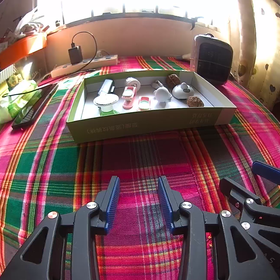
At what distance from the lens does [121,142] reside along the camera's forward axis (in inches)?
6.35

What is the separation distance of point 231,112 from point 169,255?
202mm

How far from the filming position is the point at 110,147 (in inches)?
6.17

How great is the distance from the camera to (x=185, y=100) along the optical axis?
0.747ft

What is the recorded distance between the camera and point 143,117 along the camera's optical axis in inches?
5.81

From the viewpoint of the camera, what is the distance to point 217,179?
126mm

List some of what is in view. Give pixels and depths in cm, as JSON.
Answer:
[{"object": "small heater", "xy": [213, 60], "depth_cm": 25.1}, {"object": "knob", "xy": [183, 91], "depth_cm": 21.9}, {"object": "charger", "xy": [75, 55], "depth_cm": 35.9}, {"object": "black phone", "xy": [35, 105], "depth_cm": 23.1}, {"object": "shallow green cardboard box", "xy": [138, 125], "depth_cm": 15.5}]

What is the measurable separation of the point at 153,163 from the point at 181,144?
0.047 metres

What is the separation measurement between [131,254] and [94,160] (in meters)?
0.106

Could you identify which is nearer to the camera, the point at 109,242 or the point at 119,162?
the point at 109,242

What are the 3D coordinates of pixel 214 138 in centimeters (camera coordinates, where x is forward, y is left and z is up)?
(16.7, -10.4, 0.2)

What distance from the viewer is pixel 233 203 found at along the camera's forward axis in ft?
0.282

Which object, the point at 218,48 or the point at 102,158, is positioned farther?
the point at 218,48

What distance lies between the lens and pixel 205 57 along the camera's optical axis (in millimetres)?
252

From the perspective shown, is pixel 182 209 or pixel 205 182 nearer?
pixel 182 209

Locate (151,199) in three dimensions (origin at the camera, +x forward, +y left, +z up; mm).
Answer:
(114, -10, -55)

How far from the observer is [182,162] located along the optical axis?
0.468ft

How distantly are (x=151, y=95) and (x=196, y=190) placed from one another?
178 mm
